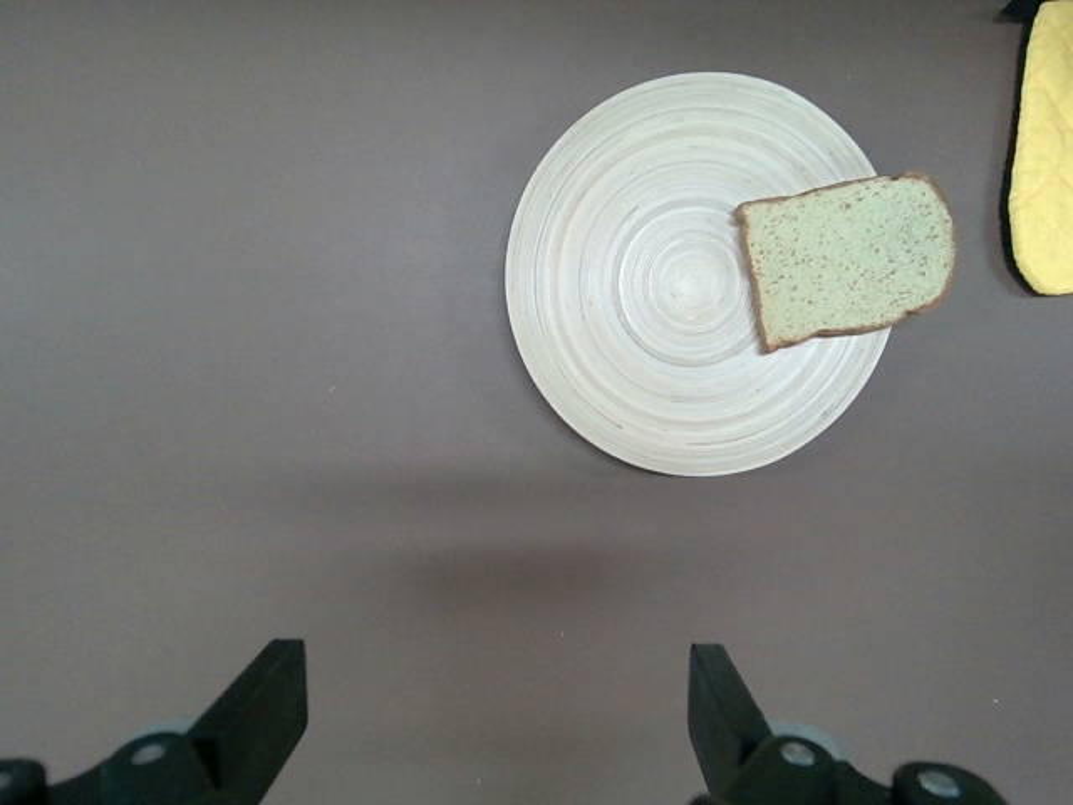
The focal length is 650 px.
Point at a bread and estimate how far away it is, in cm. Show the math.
Location: (847, 259)
Edge pixels: (836, 184), (866, 332)
Apparent span = √((866 − 836)² + (332 − 184)²) = 151 px
Actual span ≈ 11.1 cm
Depth = focal length × actual span ÷ apparent span = 650 × 11.1 ÷ 151 = 47.8 cm
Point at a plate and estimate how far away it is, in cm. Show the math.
Location: (654, 285)
Edge pixels: (673, 76), (715, 475)
Apparent span = √((715 − 673)² + (475 − 76)²) = 401 px
Actual span ≈ 30.1 cm
Depth = focal length × actual span ÷ apparent span = 650 × 30.1 ÷ 401 = 48.8 cm
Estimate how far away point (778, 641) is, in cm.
55.6
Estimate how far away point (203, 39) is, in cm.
49.4
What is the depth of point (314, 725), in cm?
55.3
